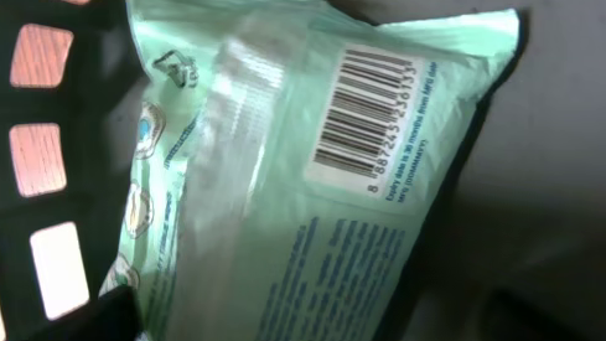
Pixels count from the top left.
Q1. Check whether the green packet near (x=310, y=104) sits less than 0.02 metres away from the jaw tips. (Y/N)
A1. N

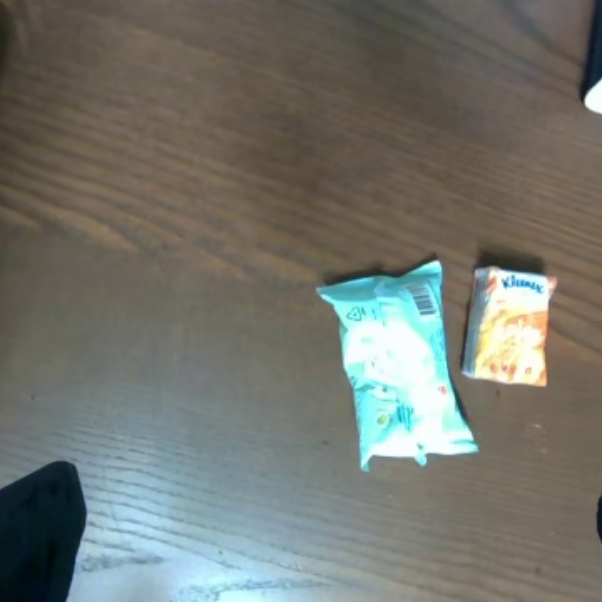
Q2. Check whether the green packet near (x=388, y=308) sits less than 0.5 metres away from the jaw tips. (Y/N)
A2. Y

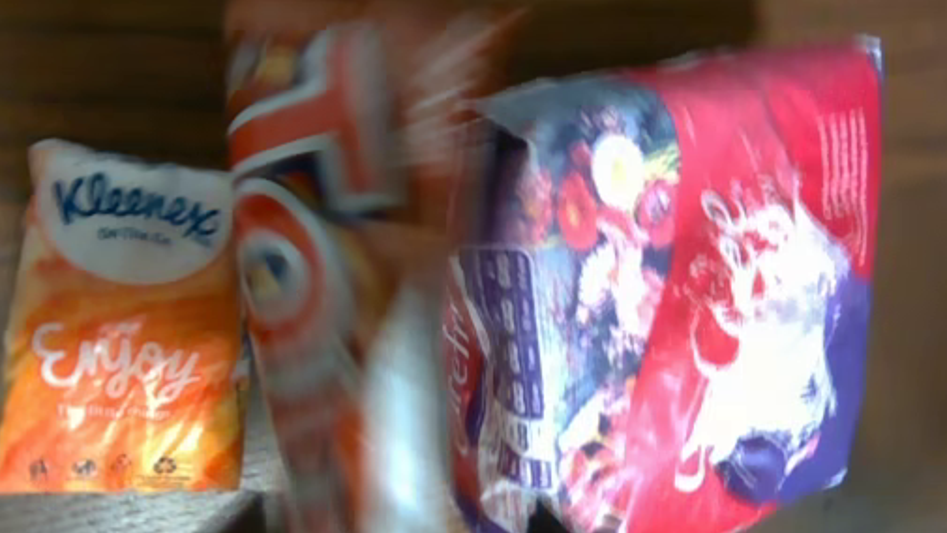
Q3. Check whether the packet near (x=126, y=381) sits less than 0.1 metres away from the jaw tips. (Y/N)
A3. Y

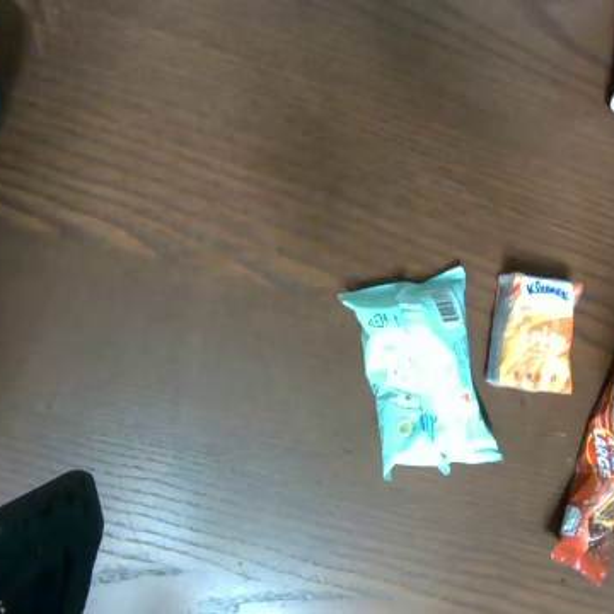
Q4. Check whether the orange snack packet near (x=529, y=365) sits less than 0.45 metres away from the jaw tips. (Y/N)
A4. Y

